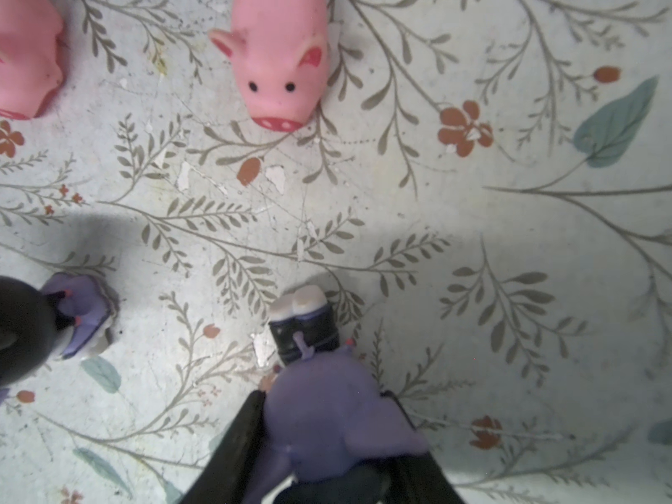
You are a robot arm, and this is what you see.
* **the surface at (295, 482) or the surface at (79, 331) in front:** The surface at (295, 482).
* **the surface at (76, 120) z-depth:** 10.6 centimetres.
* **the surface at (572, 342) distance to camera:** 10.6 centimetres.
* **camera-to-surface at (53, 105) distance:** 10.6 centimetres.
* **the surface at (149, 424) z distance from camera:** 11.4 centimetres.
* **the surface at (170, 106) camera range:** 10.5 centimetres.
